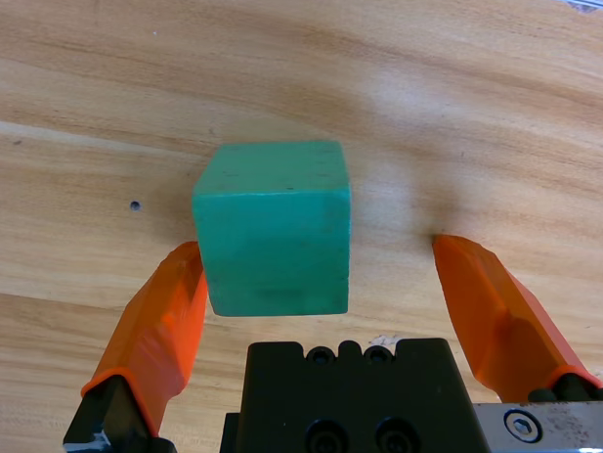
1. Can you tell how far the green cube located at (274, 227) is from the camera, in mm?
99 millimeters
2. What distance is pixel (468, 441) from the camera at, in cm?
6.4 centimeters
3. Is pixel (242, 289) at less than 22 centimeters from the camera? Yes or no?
yes
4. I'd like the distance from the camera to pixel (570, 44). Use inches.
4.5 inches
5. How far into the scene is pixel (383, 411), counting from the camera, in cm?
6.9 centimeters
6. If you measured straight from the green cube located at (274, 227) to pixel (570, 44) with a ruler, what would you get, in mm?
103 millimeters
